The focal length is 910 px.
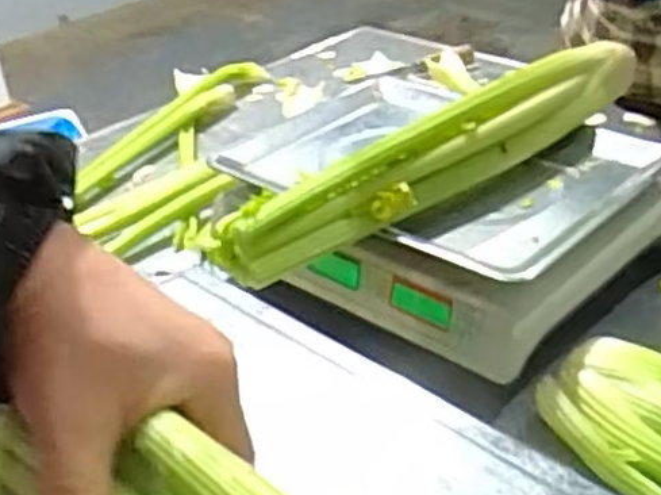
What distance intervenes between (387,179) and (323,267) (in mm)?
94

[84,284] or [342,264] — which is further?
[342,264]

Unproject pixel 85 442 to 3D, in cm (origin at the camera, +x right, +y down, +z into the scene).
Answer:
(-7.8, 6.2, 29.3)

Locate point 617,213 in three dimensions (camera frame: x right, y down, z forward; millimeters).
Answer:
(212, -26, 664)

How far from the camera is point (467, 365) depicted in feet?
2.10

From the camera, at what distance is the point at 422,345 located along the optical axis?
666 mm

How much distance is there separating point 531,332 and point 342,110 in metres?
0.35

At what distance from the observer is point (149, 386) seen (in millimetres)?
303

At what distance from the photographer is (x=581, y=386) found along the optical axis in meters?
0.59

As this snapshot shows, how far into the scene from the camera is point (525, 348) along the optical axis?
2.023ft

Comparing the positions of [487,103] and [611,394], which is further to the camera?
[487,103]

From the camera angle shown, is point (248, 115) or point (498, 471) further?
point (248, 115)

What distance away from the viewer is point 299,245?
622 millimetres

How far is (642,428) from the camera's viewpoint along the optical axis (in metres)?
0.56

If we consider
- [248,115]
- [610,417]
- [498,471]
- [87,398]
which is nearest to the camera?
[87,398]

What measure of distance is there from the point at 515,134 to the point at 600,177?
7.7cm

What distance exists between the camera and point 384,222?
25.63 inches

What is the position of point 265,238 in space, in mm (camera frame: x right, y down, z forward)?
(-43, -6, 613)

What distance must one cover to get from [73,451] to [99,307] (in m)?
0.05

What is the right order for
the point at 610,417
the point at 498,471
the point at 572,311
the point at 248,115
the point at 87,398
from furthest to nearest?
the point at 248,115 → the point at 572,311 → the point at 610,417 → the point at 498,471 → the point at 87,398

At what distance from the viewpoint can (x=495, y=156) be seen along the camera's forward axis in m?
0.72

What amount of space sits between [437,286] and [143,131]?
0.55 metres

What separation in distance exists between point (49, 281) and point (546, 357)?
41.3 cm
